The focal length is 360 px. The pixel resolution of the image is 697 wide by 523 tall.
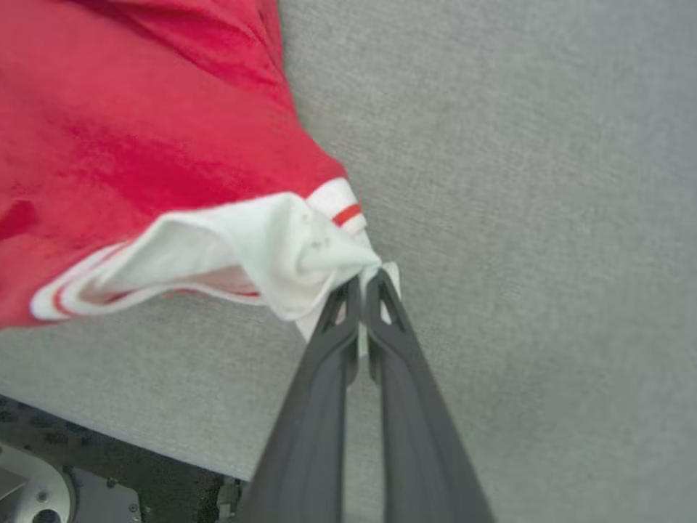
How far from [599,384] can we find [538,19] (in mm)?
200

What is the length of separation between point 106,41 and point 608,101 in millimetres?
249

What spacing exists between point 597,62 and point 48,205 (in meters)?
0.28

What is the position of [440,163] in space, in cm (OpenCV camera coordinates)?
(4.5, -4.8, 17.1)

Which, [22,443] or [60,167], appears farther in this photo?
[22,443]

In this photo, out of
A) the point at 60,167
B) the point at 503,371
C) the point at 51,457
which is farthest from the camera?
the point at 51,457

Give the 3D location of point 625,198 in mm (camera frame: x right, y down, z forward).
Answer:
(148, -34, 182)

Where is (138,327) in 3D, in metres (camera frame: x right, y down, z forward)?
(-0.094, 0.030, 0.159)

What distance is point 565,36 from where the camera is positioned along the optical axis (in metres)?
0.19

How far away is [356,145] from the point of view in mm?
167

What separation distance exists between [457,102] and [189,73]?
0.411ft

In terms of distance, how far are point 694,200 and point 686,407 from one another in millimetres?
116

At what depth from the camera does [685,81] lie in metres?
0.20

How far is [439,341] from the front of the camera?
0.570ft

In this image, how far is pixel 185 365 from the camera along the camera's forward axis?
162 mm

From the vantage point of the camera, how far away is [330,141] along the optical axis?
166 millimetres

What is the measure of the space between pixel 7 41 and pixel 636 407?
0.34 m

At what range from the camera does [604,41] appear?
7.51 inches

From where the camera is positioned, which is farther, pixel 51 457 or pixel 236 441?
pixel 51 457

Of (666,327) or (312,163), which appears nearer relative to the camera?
(312,163)

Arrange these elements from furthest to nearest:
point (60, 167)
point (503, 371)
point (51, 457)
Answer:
point (51, 457)
point (503, 371)
point (60, 167)

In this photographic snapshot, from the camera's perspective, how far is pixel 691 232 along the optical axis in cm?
18.6

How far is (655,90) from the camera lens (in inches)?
7.57
